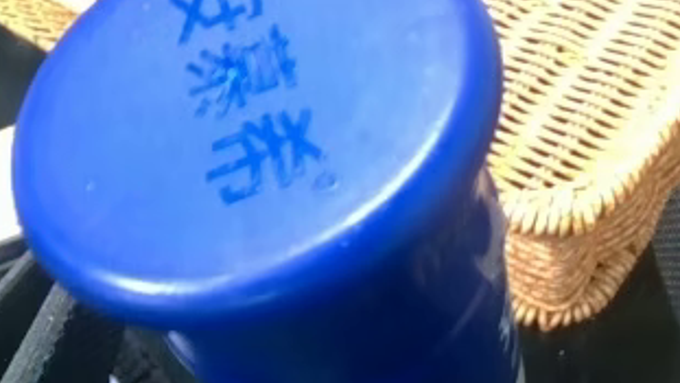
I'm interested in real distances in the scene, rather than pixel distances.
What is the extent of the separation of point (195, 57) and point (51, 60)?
0.058 feet

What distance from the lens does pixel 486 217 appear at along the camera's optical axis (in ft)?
0.25

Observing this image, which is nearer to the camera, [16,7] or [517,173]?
[517,173]

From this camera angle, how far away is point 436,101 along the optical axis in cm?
6.1

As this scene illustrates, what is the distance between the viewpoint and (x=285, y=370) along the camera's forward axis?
0.07 m

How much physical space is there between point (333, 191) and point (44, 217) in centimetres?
2.7

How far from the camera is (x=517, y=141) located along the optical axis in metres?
0.26

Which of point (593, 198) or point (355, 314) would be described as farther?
point (593, 198)

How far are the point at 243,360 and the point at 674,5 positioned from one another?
0.25 m

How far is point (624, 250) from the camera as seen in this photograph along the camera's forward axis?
0.21 m

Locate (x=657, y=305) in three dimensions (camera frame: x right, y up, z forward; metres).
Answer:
(0.098, -0.035, 0.215)

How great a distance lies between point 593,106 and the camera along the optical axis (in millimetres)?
255

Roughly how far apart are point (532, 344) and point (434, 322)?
15.6 centimetres

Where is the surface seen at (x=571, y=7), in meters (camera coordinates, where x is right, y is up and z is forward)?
(0.091, 0.071, 0.281)

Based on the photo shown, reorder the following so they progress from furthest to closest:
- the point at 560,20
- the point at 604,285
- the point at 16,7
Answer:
the point at 16,7, the point at 560,20, the point at 604,285

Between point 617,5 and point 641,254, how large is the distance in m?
0.10

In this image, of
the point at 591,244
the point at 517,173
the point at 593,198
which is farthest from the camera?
the point at 517,173

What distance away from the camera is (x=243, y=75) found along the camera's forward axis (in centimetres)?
6.8

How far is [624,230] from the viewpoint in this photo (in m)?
0.20

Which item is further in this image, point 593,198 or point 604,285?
point 604,285

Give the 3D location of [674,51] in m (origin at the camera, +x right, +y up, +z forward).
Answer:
(0.120, 0.050, 0.257)

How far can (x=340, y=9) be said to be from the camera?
0.07m
